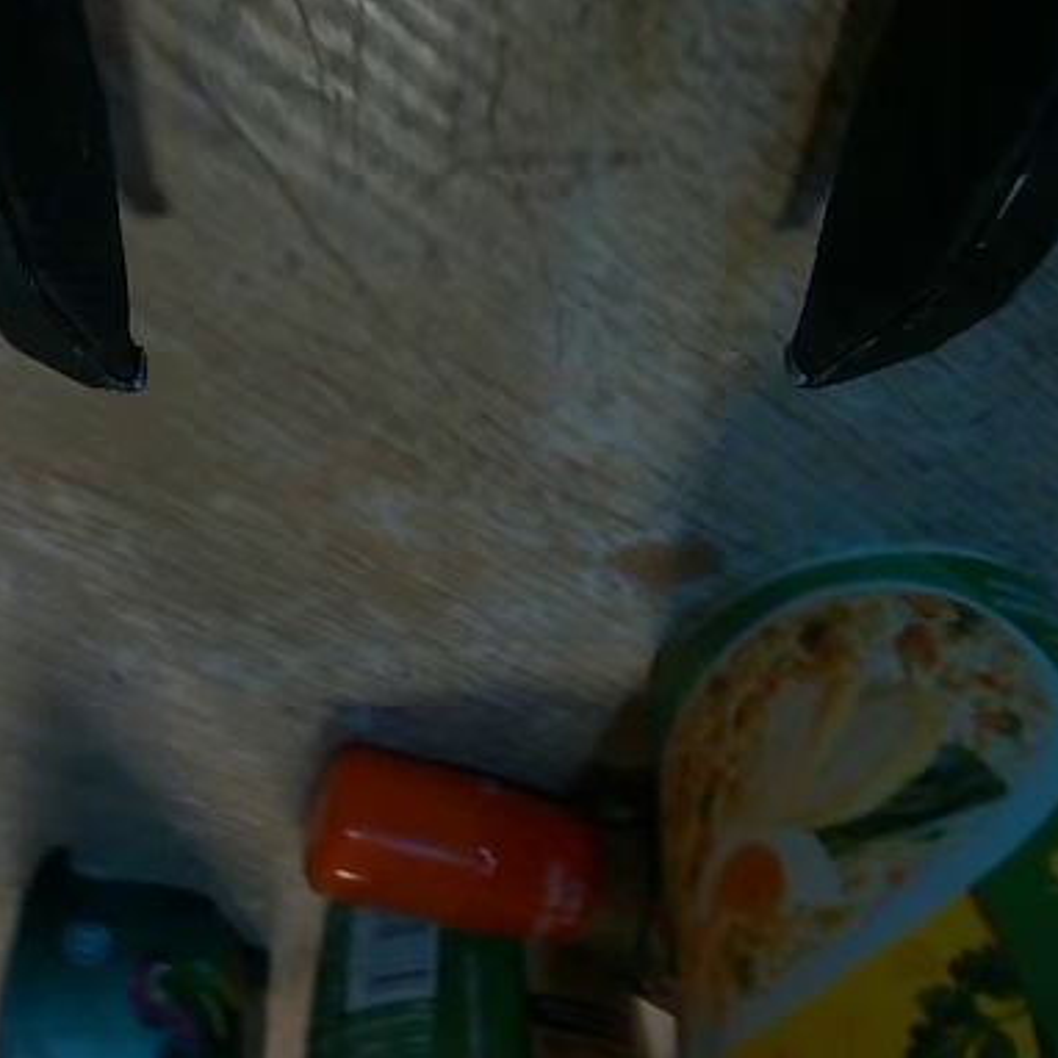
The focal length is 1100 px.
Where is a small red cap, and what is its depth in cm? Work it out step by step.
Location: (455, 843)
Edge pixels: (308, 812), (601, 886)
Span in the image = √((601 − 308)² + (886 − 812)²) = 302 px
Physical span ≈ 5.7 cm
Depth = focal length × physical span ÷ span in the image = 1100 × 5.7 ÷ 302 = 20.8 cm
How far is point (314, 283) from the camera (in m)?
0.136
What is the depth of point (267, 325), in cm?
14.1
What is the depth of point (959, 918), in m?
0.129
